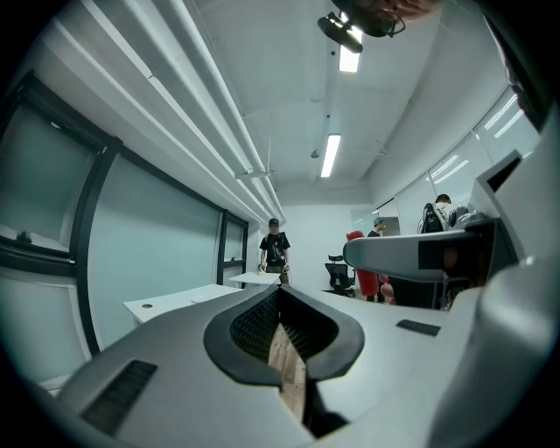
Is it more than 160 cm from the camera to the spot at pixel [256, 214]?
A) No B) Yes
B
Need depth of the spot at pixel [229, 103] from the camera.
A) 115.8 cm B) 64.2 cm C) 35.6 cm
B
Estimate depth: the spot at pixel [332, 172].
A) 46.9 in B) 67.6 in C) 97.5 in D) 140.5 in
D
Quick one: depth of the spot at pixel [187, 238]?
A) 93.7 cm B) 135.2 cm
B
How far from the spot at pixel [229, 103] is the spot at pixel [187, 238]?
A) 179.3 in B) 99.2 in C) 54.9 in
C
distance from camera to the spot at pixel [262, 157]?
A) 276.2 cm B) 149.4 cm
A
